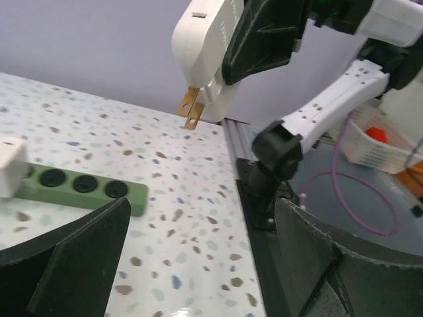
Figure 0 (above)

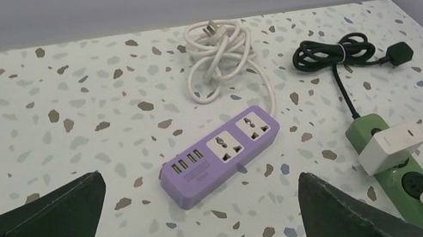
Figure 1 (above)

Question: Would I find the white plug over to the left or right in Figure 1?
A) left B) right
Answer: B

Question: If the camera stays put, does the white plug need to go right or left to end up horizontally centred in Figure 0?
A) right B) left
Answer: A

